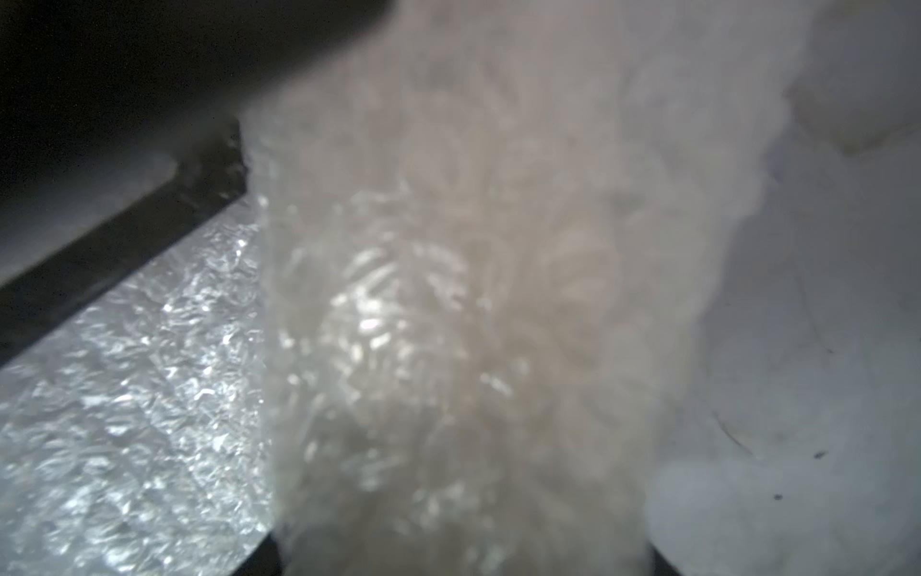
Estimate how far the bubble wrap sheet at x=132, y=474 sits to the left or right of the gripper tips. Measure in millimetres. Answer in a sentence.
The lateral shift required before the jaws line up with the bubble wrap sheet at x=132, y=474 is 112 mm left.
